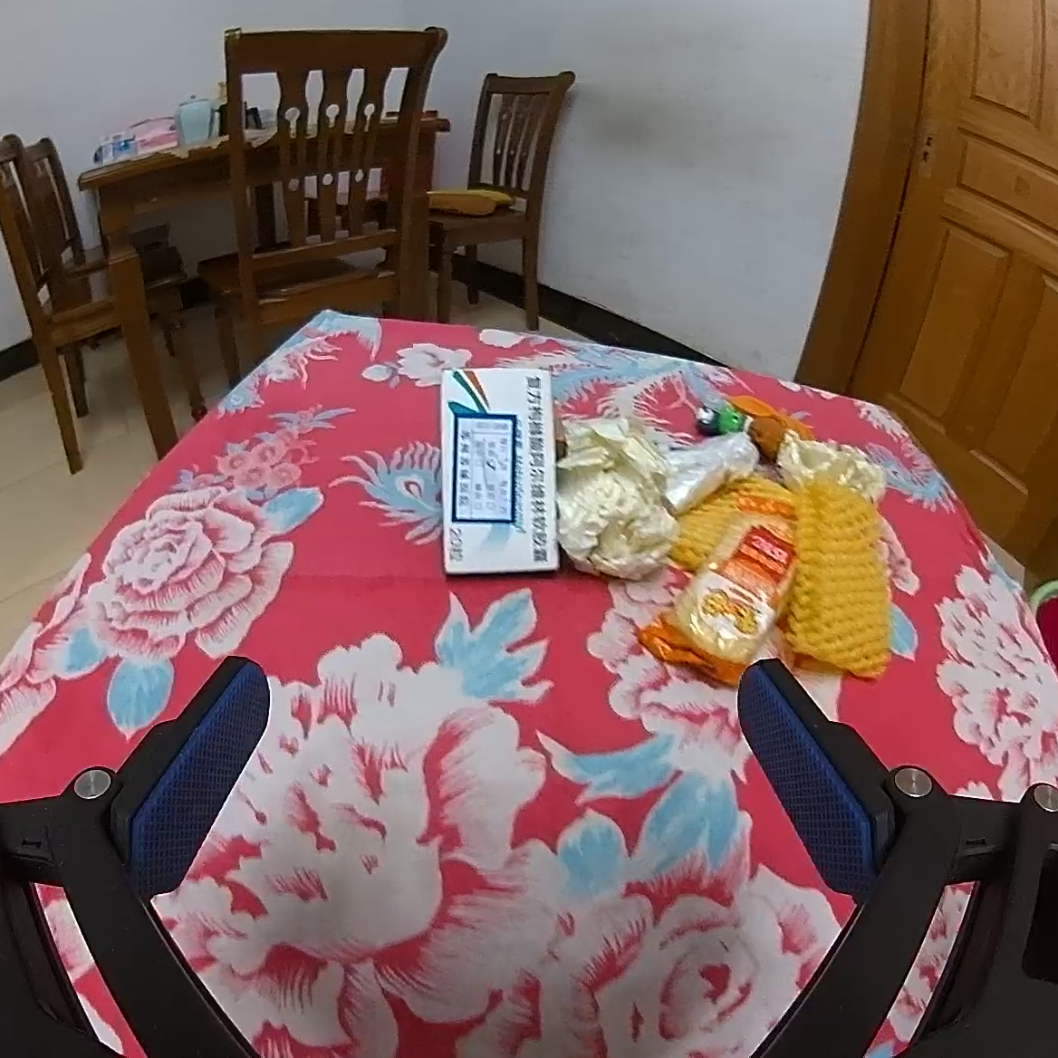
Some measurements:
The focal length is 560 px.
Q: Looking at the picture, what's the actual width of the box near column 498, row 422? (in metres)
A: I'd put it at 0.050 m.
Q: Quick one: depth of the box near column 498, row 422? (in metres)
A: 0.245 m or so.
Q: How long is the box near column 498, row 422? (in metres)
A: I make the box near column 498, row 422 about 0.090 m.
